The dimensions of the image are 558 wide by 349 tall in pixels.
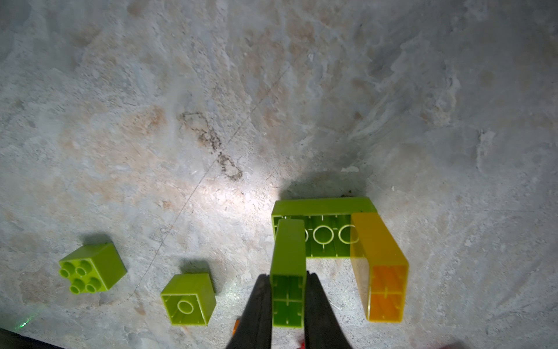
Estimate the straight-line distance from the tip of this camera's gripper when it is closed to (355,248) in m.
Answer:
0.042

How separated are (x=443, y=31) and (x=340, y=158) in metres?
0.083

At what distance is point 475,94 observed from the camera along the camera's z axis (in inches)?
4.48

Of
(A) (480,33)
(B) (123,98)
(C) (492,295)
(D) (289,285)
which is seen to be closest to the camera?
(D) (289,285)

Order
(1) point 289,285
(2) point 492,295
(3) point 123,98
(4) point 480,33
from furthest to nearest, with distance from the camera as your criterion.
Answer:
1. (2) point 492,295
2. (3) point 123,98
3. (4) point 480,33
4. (1) point 289,285

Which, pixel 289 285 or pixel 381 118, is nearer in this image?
pixel 289 285

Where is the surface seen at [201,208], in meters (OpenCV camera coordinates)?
(-0.063, 0.025, 0.149)

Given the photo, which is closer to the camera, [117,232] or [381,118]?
[381,118]

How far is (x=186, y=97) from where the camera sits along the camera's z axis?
0.409ft

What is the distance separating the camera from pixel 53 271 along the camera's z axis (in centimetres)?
18.3

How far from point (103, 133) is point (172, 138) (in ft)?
0.162

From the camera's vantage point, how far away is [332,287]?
0.539ft

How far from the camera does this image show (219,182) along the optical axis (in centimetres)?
14.1

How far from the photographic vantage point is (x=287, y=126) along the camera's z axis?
0.126 meters

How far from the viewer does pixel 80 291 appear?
0.158m

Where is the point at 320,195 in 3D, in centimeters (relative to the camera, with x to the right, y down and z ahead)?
(2.6, 1.5, 14.0)

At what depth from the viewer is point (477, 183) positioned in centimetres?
13.0

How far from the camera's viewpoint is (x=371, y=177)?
0.436ft

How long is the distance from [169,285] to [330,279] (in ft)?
0.426

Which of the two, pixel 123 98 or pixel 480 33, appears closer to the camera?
pixel 480 33

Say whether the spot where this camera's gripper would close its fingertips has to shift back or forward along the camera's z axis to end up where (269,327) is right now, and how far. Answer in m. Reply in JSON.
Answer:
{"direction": "back", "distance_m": 0.033}

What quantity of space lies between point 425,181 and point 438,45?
76mm

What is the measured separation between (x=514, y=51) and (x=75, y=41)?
0.830 feet

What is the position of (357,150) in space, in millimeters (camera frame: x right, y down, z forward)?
(48, -13, 128)

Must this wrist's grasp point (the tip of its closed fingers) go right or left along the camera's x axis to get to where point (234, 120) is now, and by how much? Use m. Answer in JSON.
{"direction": "left", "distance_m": 0.033}

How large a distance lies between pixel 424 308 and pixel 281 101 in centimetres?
19.6

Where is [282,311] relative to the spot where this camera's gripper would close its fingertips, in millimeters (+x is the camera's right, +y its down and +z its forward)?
(-1, -4, -25)
